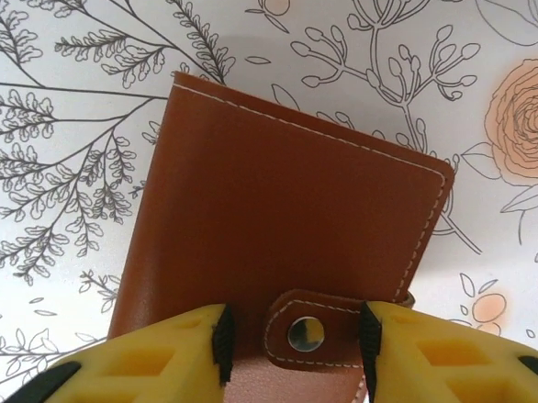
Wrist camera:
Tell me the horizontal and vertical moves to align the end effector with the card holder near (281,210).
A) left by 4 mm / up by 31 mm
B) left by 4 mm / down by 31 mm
A) left by 4 mm / up by 31 mm
